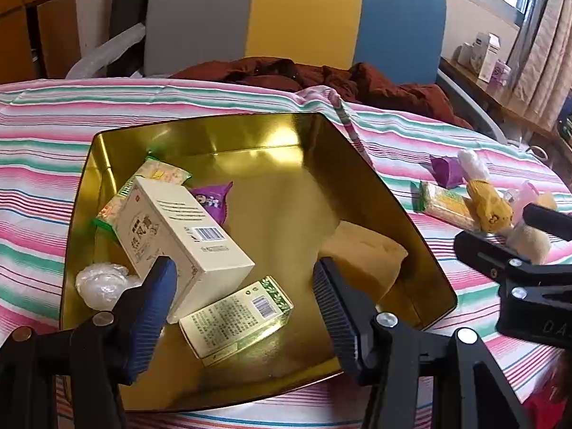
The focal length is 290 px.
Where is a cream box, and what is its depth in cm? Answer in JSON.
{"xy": [179, 232], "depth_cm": 17.6}
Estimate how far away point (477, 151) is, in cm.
45.5
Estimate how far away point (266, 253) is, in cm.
25.5
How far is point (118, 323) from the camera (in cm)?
7.3
